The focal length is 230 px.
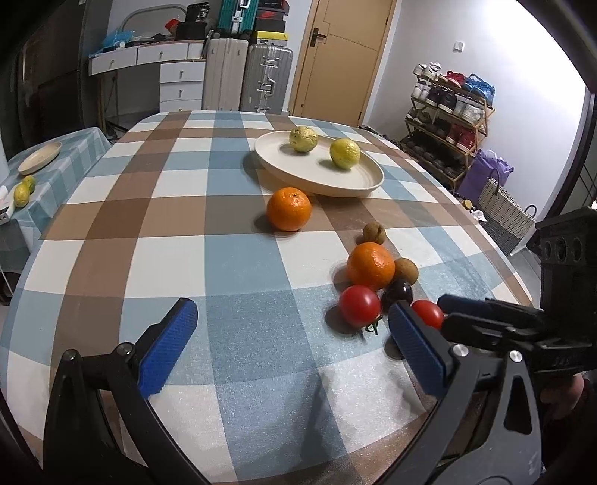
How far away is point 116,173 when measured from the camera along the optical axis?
27.8 cm

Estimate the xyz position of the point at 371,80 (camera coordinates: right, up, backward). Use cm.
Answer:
(104.1, 204.2, -243.4)

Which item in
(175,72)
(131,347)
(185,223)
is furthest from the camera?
(175,72)

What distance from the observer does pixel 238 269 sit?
8.02 inches

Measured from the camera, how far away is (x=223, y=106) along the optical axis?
5.796 ft

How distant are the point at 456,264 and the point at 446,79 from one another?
1.937 metres

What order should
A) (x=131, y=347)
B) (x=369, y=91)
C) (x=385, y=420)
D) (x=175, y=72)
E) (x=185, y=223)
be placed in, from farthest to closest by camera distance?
(x=369, y=91)
(x=175, y=72)
(x=185, y=223)
(x=385, y=420)
(x=131, y=347)

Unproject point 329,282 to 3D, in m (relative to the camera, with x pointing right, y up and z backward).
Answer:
(0.035, -0.047, -0.213)

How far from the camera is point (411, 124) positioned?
1.780m

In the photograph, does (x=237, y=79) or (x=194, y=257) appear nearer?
(x=194, y=257)

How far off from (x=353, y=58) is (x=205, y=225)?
10.050 ft

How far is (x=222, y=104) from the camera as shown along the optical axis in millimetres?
1747

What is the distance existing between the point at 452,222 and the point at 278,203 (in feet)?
1.158

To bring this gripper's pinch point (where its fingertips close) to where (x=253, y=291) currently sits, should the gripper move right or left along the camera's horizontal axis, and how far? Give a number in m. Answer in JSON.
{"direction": "left", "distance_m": 0.033}

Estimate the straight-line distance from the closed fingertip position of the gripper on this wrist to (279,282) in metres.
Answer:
0.074

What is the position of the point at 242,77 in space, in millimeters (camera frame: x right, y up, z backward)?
(-442, 1364, -1639)

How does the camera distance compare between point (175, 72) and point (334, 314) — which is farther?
point (175, 72)

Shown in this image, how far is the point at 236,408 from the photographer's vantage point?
0.114 m

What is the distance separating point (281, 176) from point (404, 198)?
0.784 feet

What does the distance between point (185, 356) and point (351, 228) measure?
23.3cm

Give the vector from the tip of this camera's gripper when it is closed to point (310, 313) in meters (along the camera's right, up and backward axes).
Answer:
(0.015, -0.032, -0.054)

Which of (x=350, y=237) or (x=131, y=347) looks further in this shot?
(x=350, y=237)

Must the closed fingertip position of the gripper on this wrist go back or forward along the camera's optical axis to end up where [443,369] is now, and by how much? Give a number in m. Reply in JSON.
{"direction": "back", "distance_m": 0.073}

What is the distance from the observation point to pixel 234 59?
1509 millimetres

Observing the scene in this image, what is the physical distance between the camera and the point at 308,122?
2.117 feet

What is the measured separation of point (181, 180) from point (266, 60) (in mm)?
1915

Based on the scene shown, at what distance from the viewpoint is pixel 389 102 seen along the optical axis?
7.760 feet
